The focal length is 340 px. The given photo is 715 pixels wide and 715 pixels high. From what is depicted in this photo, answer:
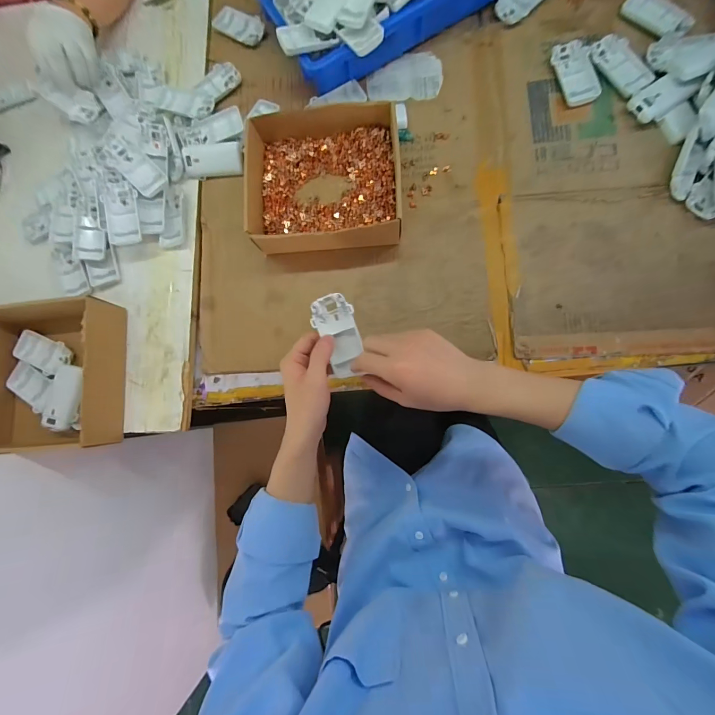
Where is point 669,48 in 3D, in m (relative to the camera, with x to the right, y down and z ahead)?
(0.417, -0.413, 0.457)

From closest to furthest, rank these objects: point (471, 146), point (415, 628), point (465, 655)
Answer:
point (465, 655) < point (415, 628) < point (471, 146)

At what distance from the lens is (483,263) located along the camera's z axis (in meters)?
0.475

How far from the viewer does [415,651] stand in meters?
0.305

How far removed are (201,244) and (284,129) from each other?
210mm

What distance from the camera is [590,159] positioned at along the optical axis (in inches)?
18.52

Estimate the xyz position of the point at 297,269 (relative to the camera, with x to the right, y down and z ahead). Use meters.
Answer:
(-0.090, -0.132, 0.513)

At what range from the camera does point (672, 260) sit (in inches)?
17.81

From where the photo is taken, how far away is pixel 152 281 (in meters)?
0.527

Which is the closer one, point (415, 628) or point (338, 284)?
point (415, 628)

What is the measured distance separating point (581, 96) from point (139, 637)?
1.149m

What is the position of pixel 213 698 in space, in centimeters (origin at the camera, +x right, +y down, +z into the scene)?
(-12.1, 28.6, 28.7)

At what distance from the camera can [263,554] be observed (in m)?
0.376

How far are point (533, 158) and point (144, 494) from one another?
2.924 ft

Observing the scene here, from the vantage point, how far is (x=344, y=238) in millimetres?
459

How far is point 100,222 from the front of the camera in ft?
1.662

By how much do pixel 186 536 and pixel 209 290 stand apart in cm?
56.9

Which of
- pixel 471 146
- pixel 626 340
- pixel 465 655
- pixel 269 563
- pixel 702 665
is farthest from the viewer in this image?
pixel 471 146

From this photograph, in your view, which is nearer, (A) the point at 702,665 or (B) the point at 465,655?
(A) the point at 702,665

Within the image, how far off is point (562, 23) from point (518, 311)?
16.85 inches

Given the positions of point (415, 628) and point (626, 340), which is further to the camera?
point (626, 340)

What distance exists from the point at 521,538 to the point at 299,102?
0.710 metres

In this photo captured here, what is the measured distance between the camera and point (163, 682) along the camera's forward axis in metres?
0.648
